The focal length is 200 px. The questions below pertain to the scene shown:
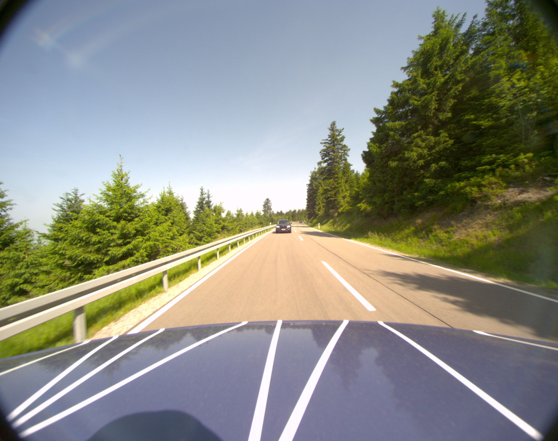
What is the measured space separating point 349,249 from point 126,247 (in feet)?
39.4

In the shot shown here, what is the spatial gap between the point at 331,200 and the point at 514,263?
36.3 m

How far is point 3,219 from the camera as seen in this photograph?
1497 cm

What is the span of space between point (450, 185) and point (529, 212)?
482cm

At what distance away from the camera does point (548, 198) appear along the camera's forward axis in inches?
290

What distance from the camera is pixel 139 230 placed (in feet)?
33.8

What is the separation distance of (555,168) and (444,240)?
5.12m

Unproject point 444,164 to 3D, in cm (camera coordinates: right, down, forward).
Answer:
(1003, -355, 1197)

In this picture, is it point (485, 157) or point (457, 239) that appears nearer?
point (457, 239)

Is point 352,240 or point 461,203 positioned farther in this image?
point 352,240

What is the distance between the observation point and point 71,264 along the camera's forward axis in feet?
31.8

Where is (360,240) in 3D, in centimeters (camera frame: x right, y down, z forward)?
(645, 144, 1581)

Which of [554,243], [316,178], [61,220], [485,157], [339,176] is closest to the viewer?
[554,243]

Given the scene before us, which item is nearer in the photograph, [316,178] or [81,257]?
[81,257]

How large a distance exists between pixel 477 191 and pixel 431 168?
5383 millimetres

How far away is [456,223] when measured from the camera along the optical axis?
1014 cm

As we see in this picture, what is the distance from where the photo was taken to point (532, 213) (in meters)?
7.35

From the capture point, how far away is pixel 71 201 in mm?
14665

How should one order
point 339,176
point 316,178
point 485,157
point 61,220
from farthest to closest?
1. point 316,178
2. point 339,176
3. point 61,220
4. point 485,157

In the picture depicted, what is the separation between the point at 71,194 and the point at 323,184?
66953 mm

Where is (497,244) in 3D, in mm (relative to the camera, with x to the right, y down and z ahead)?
(8314, 822, 7497)

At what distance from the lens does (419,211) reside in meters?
14.2

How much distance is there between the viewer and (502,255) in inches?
276
